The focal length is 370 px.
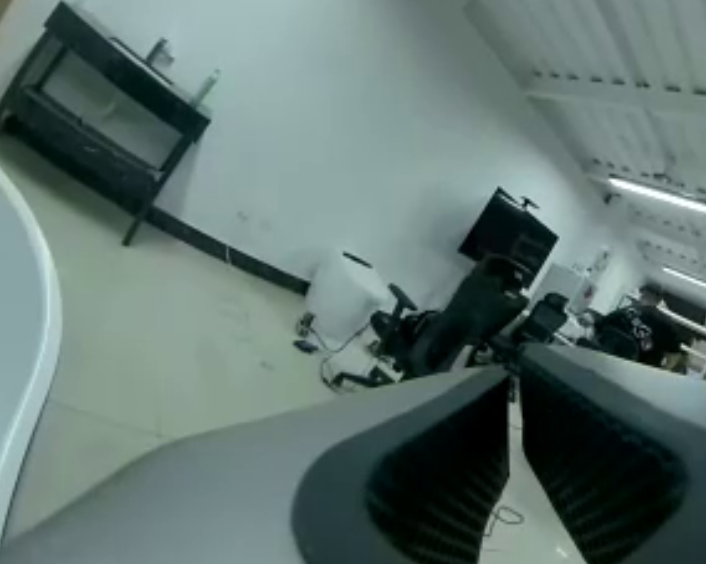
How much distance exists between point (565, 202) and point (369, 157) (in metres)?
2.652

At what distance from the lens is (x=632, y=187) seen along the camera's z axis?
2829mm

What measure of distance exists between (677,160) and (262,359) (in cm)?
376.0

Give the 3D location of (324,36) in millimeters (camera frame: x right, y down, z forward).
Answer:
(-313, -1633, 2337)

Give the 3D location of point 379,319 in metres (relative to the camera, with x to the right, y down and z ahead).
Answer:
(0.140, 0.210, 2.222)

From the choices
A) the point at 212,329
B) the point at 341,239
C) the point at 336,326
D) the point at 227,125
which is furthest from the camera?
the point at 341,239

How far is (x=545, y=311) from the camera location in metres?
3.566

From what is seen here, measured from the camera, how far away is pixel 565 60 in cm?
239.8

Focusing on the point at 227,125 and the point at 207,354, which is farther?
the point at 227,125

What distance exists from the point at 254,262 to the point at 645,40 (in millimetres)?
3225

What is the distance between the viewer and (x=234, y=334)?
222.4cm

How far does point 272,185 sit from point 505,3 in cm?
230.5

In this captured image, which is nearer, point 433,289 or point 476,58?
point 476,58

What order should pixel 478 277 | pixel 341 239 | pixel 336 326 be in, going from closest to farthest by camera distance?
pixel 478 277 < pixel 336 326 < pixel 341 239

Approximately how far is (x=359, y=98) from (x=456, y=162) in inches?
42.92

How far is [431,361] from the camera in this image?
6.429ft

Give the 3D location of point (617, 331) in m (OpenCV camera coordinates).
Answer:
(1.697, 0.441, 2.155)

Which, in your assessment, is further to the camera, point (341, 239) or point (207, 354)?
point (341, 239)

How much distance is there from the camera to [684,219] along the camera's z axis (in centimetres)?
336.1

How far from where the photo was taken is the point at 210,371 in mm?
1816

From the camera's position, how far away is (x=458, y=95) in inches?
112.88

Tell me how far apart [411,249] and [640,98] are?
239.1 cm

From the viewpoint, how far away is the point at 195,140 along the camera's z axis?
2.009m
